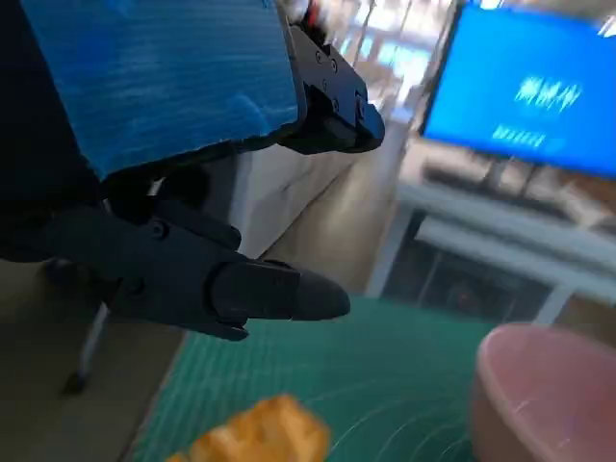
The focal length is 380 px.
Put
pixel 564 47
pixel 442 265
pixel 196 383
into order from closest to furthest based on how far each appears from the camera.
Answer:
pixel 196 383
pixel 564 47
pixel 442 265

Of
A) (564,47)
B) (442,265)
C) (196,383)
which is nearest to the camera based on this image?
(196,383)

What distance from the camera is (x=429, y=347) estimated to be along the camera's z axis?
0.42 meters

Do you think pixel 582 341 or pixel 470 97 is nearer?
pixel 582 341

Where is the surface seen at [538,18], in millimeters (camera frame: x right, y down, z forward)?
(493, -457, 796)

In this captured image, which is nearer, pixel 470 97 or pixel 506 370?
pixel 506 370

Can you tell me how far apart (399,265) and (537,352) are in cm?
84.7

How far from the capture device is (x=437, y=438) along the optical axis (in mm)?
309

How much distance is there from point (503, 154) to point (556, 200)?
1.076 feet

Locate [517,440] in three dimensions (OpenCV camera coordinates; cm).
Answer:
(11.7, 11.5, 20.7)

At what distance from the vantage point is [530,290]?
114.5 centimetres

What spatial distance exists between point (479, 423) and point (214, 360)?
0.21 m

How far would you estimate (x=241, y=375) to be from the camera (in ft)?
1.02

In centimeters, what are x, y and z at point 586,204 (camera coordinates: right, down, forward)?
(86.0, -8.9, 114.9)

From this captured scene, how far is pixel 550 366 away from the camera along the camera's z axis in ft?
1.05

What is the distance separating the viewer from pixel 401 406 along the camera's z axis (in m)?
0.33

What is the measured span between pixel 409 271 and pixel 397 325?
75.4 cm

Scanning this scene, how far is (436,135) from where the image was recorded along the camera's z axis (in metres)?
0.90

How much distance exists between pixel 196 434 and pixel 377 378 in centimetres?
17.3

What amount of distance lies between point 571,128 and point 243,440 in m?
1.00

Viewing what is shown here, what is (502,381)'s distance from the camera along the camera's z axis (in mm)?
303

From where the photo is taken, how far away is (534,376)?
0.32 m

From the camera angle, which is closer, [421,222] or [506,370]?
[506,370]
